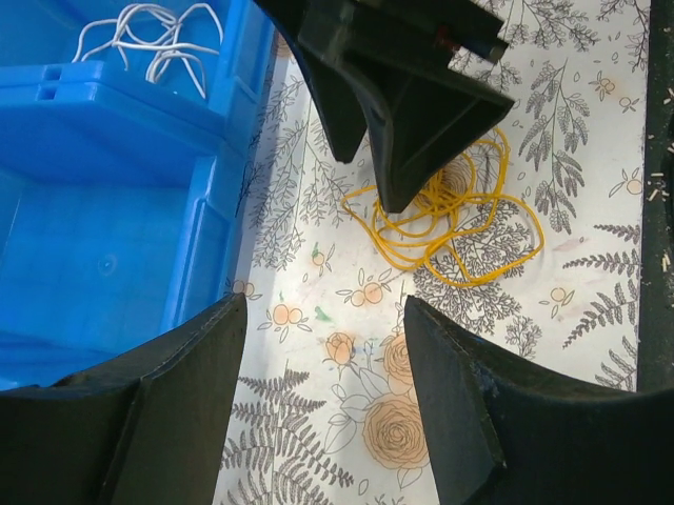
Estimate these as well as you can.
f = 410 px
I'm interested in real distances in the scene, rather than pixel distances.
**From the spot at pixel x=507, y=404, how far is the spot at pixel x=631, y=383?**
~0.192 meters

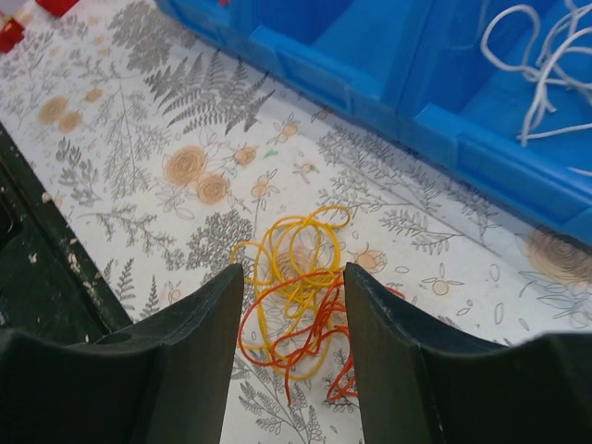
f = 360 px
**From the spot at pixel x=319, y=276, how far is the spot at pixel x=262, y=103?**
~0.172 meters

